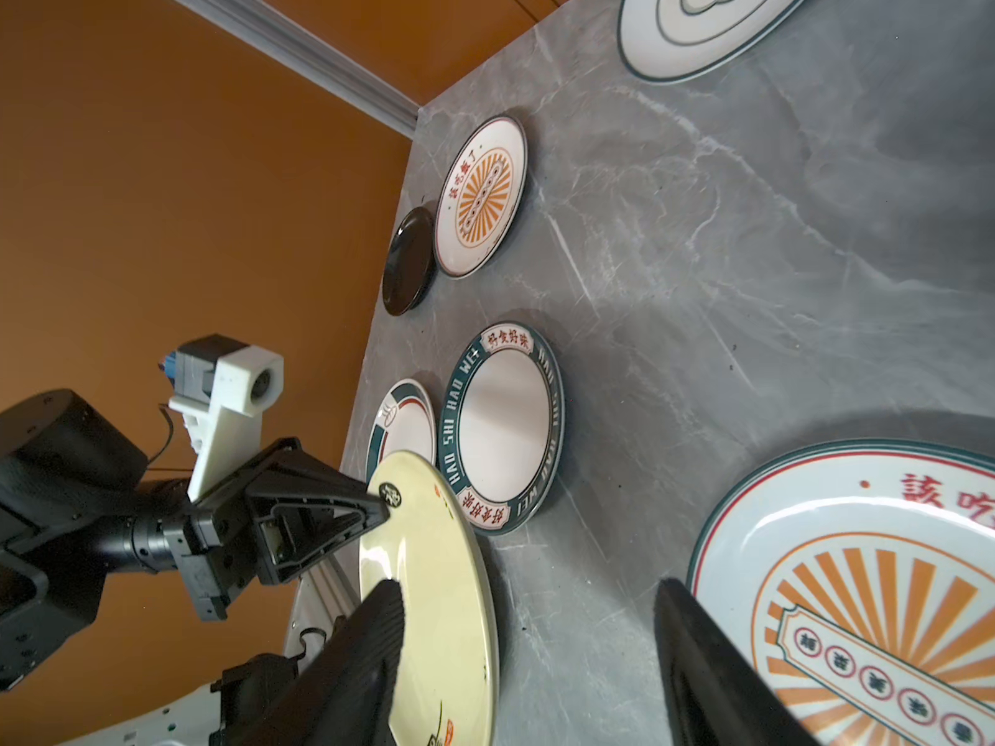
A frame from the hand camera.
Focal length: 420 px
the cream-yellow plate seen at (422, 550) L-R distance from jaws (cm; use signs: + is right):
-5.9
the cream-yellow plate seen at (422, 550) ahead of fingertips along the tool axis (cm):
10.0
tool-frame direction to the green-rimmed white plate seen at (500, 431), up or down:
down
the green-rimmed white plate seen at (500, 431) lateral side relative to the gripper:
left
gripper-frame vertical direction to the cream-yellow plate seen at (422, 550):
down
